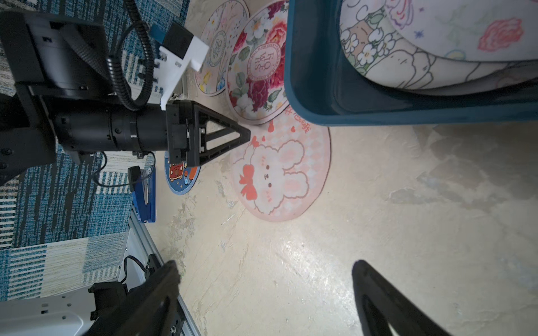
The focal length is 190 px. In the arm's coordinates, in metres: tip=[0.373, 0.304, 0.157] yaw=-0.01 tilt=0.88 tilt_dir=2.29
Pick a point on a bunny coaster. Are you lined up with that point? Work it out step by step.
Bunny coaster: at (279, 172)
Going straight down, the gripper lands at: (349, 233)
Gap right in the image ≈ -0.091 m
Gap up in the image ≈ 0.069 m
Image right, in the arm's axes = (cos(yaw), sin(yaw)) = (cos(-0.01), sin(-0.01)) = (1.000, -0.010)
Image up, in the arm's axes = (-sin(yaw), cos(yaw)) = (0.010, 1.000)
Move = gap right × image right + gap up × image up = -0.091 × (1.000, -0.010) + 0.069 × (0.010, 1.000) = (-0.090, 0.070) m
Goal = tip + move = (0.373, 0.304) + (-0.090, 0.070) = (0.283, 0.374) m
Distance to move = √((-0.090)² + 0.070²) = 0.114 m
Lined up (within 0.02 m)? 0.114 ≥ 0.02, so no
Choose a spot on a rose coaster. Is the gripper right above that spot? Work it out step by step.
Rose coaster: at (221, 46)
Going straight down, the gripper lands at: (349, 233)
Gap right in the image ≈ -0.221 m
Gap up in the image ≈ 0.314 m
Image right, in the arm's axes = (cos(yaw), sin(yaw)) = (cos(-0.01), sin(-0.01)) = (1.000, -0.010)
Image up, in the arm's axes = (-sin(yaw), cos(yaw)) = (0.010, 1.000)
Move = gap right × image right + gap up × image up = -0.221 × (1.000, -0.010) + 0.314 × (0.010, 1.000) = (-0.218, 0.316) m
Goal = tip + move = (0.373, 0.304) + (-0.218, 0.316) = (0.155, 0.620) m
Distance to move = √((-0.218)² + 0.316²) = 0.384 m
Lined up (within 0.02 m)? 0.384 ≥ 0.02, so no
